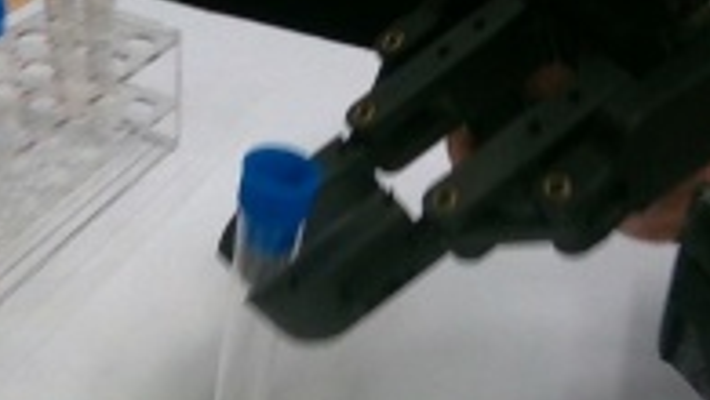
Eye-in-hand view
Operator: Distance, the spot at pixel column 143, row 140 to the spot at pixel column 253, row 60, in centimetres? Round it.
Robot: 12cm
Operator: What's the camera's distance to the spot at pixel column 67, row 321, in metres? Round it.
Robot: 0.33m
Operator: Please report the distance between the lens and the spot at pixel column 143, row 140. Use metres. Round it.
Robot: 0.44m
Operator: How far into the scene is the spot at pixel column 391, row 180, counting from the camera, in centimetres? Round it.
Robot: 44cm
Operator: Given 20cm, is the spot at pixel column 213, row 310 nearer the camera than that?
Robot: no
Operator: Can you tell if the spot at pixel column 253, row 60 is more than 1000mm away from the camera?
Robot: no
